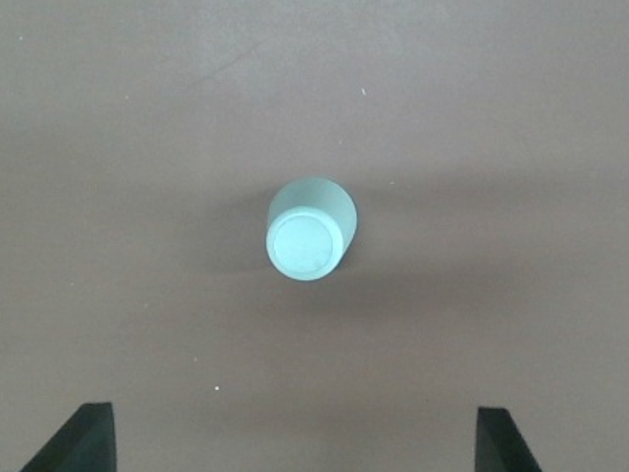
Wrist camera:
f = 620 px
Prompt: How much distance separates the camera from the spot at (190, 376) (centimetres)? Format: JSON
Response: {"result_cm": 57.5}

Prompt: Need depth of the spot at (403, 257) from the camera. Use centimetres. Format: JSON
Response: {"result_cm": 53.3}

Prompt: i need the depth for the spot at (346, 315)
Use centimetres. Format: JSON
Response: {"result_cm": 55.0}

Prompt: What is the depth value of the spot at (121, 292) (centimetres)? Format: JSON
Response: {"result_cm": 55.9}

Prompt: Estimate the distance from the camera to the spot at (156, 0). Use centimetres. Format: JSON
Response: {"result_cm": 49.3}

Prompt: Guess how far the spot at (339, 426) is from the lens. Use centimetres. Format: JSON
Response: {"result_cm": 57.8}

